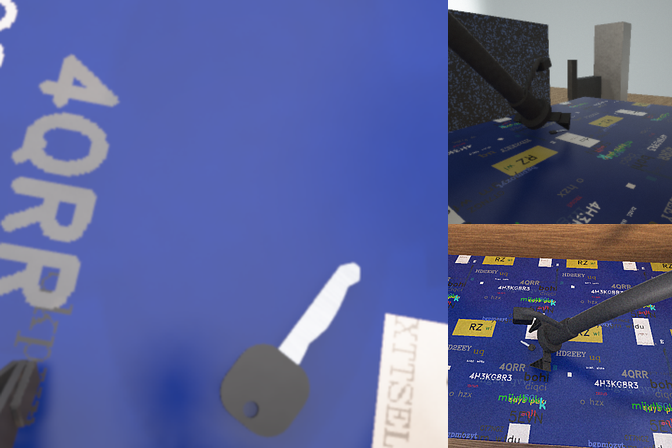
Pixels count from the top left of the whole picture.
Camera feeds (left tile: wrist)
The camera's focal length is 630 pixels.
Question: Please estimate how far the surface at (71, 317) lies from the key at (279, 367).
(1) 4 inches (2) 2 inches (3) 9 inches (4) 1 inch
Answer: (2) 2 inches

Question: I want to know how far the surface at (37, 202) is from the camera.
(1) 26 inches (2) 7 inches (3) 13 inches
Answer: (2) 7 inches

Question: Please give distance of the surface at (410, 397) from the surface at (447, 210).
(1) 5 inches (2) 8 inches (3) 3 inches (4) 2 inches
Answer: (4) 2 inches

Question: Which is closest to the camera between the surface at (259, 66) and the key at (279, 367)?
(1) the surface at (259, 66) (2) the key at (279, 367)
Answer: (2) the key at (279, 367)

